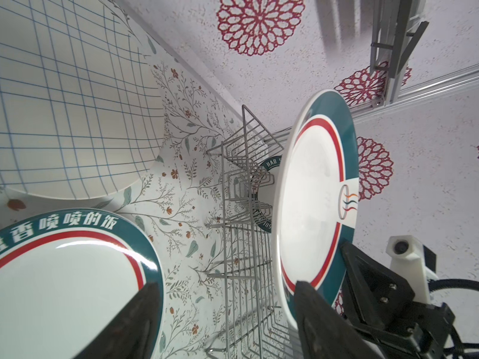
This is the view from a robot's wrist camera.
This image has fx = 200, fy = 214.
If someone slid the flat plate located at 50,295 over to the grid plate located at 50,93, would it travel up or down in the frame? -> up
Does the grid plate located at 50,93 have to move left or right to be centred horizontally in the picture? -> right
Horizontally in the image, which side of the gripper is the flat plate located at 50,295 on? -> left
